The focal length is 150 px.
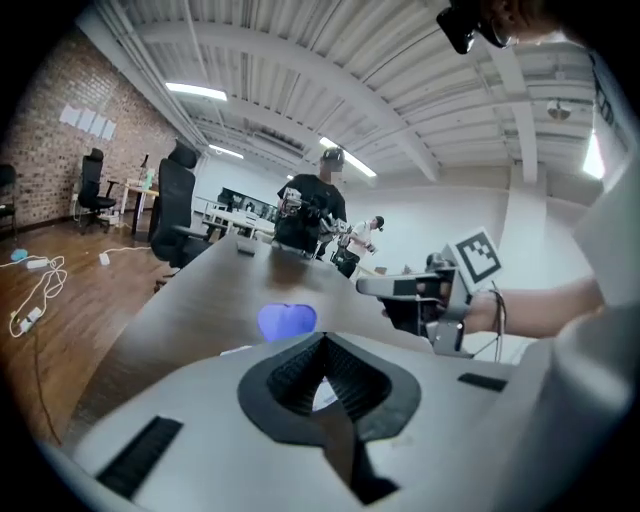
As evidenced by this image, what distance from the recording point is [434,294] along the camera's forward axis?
0.17 meters

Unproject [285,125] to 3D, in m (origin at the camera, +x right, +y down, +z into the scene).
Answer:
(-0.751, -2.707, 2.505)

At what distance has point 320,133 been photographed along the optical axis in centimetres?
271.6

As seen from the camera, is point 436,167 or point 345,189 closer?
point 436,167

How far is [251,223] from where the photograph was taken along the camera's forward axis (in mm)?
1921

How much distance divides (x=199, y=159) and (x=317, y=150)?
4238mm

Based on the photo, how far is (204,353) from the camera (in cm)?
16.0

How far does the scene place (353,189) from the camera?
442.2 centimetres

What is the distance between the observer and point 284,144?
3.29 meters

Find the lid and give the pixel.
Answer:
(287,321)

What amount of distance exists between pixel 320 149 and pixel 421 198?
8.247 ft

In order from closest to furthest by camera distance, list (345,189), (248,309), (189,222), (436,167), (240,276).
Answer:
(248,309)
(240,276)
(189,222)
(436,167)
(345,189)

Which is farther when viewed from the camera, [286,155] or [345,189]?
[345,189]

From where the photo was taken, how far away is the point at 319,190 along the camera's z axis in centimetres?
108.4

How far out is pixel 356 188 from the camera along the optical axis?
430.5 centimetres

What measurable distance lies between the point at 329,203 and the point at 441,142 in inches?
90.33

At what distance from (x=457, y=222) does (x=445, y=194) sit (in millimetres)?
582

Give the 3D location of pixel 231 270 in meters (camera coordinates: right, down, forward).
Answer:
(-0.288, 0.046, 0.439)
